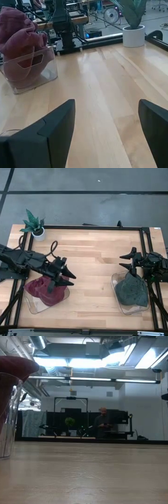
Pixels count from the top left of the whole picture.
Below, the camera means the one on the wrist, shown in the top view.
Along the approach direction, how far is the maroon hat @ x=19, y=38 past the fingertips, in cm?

about 32 centimeters

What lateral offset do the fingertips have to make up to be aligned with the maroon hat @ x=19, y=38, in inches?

8 inches to the left

